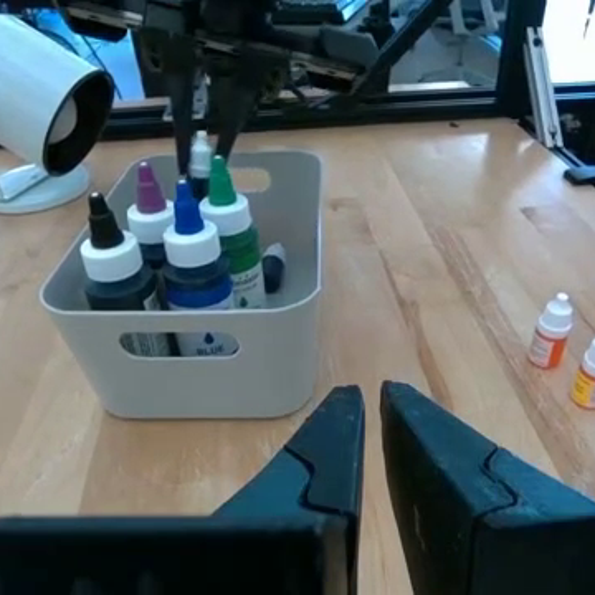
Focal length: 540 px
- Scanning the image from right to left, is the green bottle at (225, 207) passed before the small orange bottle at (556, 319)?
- no
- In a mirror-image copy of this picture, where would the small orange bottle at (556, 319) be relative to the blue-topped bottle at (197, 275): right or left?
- left
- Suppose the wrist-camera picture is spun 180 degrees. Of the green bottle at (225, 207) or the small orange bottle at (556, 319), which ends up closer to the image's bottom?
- the green bottle
